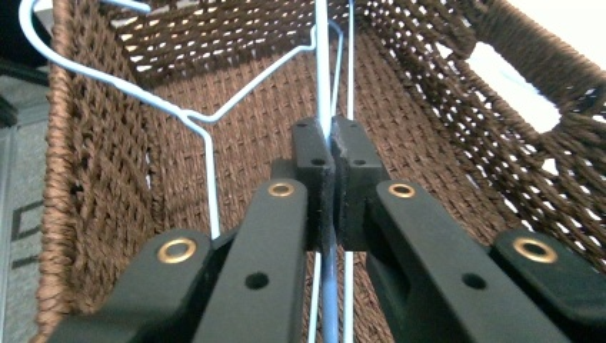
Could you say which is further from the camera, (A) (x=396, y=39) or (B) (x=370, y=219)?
(A) (x=396, y=39)

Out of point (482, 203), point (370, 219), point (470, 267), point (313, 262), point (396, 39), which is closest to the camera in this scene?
point (470, 267)

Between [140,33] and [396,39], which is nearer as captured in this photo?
[140,33]

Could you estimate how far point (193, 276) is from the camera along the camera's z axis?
57 mm

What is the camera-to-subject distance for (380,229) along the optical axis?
82 mm

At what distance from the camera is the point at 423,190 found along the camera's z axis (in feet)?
0.260

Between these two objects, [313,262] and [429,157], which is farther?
[429,157]

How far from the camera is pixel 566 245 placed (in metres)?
0.198

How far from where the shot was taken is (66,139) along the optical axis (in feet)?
0.412

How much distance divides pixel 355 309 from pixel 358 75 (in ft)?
0.708

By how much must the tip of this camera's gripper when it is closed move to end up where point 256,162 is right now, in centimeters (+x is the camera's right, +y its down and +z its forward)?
(-4.3, -0.3, 14.7)

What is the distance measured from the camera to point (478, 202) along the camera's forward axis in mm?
238

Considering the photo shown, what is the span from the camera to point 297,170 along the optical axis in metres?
0.087

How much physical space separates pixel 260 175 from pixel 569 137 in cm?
20.2

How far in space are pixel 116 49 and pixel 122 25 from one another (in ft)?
0.084

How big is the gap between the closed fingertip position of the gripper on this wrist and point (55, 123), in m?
0.109

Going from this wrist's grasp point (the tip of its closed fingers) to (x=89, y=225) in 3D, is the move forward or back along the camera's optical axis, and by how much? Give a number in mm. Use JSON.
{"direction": "forward", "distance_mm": 18}

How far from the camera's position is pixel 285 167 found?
0.098 meters

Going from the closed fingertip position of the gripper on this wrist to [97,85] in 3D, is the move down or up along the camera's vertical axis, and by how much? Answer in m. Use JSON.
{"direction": "up", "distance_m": 0.047}

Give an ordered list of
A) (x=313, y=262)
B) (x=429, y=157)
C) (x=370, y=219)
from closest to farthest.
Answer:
(x=370, y=219) < (x=313, y=262) < (x=429, y=157)

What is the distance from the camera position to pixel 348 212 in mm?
88

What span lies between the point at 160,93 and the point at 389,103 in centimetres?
21.5

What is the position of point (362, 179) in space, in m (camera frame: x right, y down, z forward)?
(0.016, 0.002, 0.085)

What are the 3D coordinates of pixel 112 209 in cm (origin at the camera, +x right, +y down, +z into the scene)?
(-9.3, 1.8, 15.0)

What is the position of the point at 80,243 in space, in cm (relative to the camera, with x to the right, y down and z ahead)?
(-8.1, 2.6, 11.2)

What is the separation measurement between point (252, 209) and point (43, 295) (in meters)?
0.075

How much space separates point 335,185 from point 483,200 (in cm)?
19.4
